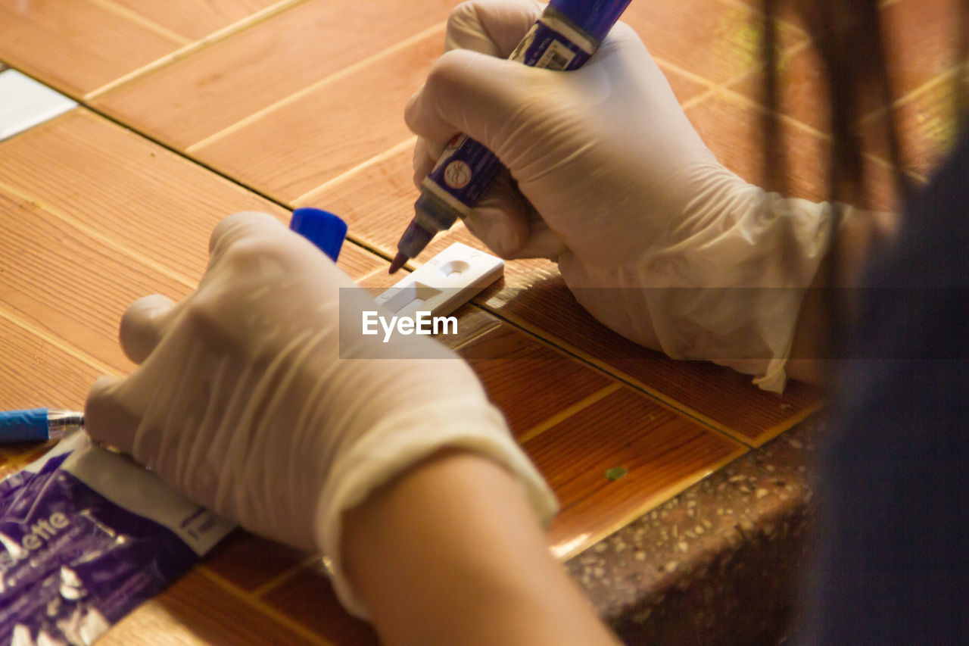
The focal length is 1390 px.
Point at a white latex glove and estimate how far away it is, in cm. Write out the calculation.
Position in the image: (287, 394)
Opposite edges: (124, 344), (546, 488)
Size in pixels = √((546 - 124)² + (488 - 344)²) = 446 px
Actual size ≈ 17.0 cm
Distance = focal length · actual size / size in pixels = 1390 · 17.0 / 446 = 53.0 cm
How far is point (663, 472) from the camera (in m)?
0.572
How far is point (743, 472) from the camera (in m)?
0.574
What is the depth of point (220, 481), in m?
0.535
